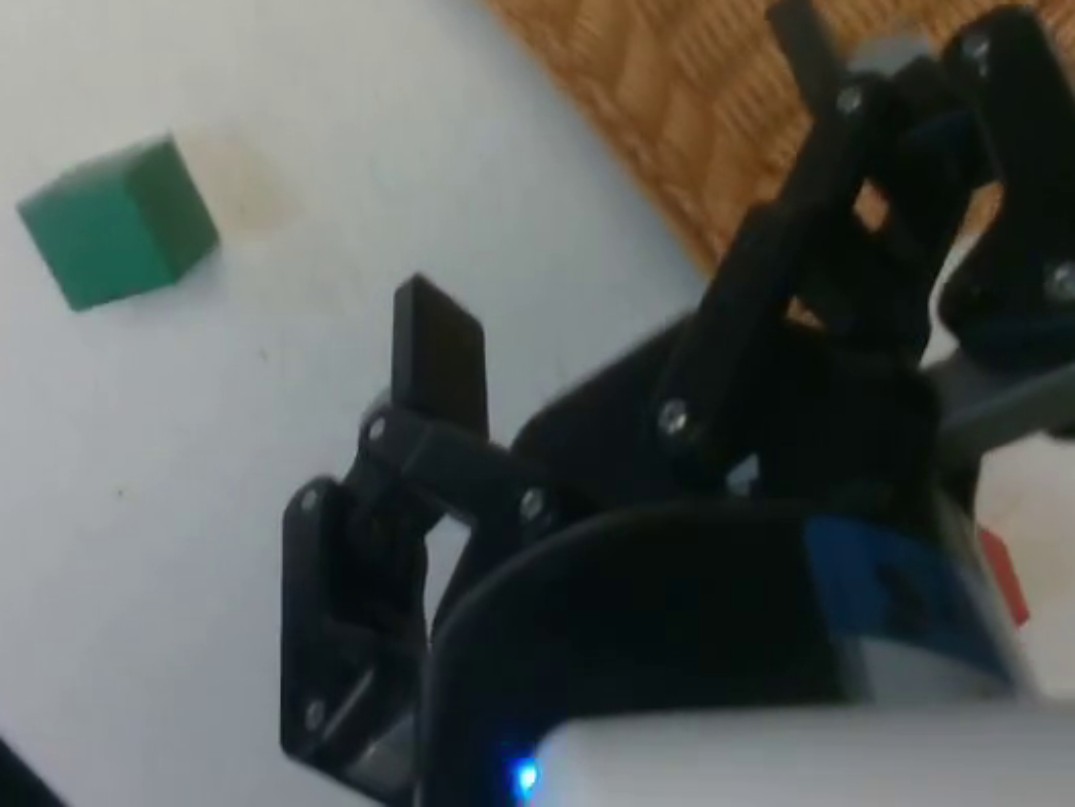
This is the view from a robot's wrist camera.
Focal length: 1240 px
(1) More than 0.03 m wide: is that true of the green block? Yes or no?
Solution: Yes.
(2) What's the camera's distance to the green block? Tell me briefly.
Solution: 0.481 m or so.
